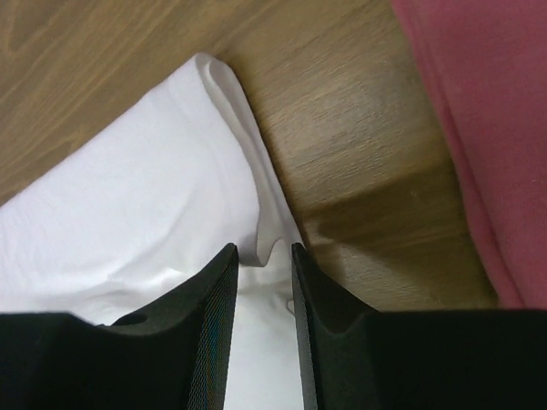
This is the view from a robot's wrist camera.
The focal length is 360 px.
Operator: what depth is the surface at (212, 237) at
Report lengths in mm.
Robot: ~186 millimetres
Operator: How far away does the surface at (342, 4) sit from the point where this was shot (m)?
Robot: ~0.122 metres
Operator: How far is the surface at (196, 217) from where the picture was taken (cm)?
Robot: ~18.9 centimetres
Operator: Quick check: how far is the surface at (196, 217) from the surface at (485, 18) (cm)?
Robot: ~14.8 centimetres
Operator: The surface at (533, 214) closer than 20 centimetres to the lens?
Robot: Yes
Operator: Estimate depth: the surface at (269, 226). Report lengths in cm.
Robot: ~16.1 centimetres
